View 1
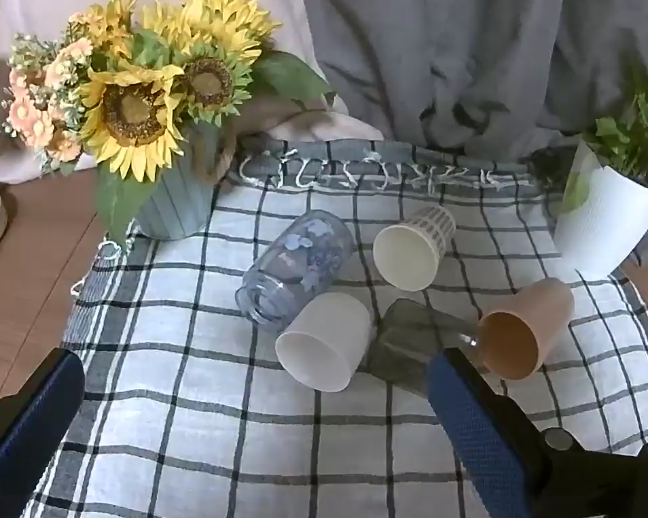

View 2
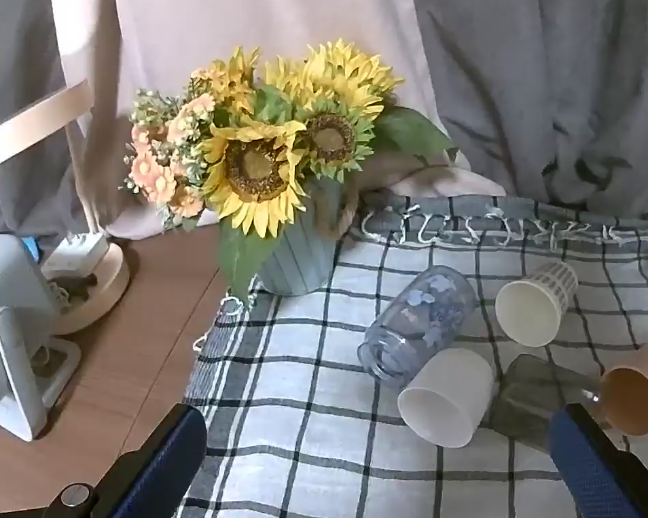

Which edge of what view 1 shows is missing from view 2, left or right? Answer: right
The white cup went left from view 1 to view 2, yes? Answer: no
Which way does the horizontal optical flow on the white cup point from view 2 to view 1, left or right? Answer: left
